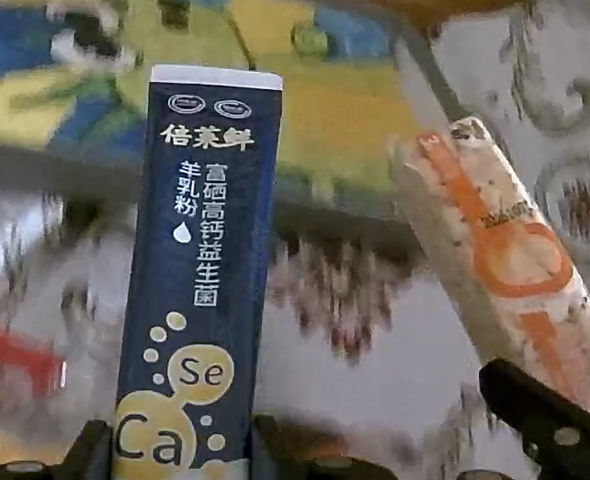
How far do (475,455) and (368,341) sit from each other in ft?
0.270

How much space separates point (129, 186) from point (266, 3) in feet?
0.864

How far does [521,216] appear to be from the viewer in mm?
217

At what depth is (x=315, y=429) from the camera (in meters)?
0.302

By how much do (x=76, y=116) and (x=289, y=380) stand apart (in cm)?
18.3

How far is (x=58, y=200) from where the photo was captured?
1.048ft

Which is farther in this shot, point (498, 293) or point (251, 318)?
point (498, 293)

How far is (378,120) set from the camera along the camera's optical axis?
473 millimetres

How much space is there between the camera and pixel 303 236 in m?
0.354

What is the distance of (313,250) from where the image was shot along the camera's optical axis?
35.4 cm

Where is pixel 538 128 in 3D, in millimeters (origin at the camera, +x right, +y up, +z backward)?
(176, 80, -462)

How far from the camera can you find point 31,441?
0.244m

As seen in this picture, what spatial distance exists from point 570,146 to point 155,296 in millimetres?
364

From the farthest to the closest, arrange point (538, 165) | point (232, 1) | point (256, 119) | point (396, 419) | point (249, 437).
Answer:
1. point (232, 1)
2. point (538, 165)
3. point (396, 419)
4. point (256, 119)
5. point (249, 437)

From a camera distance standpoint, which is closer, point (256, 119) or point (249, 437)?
point (249, 437)

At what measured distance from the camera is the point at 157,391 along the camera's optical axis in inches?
6.01

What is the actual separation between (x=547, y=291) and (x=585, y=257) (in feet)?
0.722

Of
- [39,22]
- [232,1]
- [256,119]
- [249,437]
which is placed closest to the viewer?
[249,437]

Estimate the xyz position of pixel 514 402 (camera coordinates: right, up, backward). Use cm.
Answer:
(6.6, -4.6, -19.0)

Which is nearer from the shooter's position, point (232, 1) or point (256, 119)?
point (256, 119)

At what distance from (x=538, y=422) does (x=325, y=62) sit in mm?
374

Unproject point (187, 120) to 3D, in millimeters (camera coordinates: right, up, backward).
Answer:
(-31, 36, -199)

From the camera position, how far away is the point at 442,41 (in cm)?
52.2
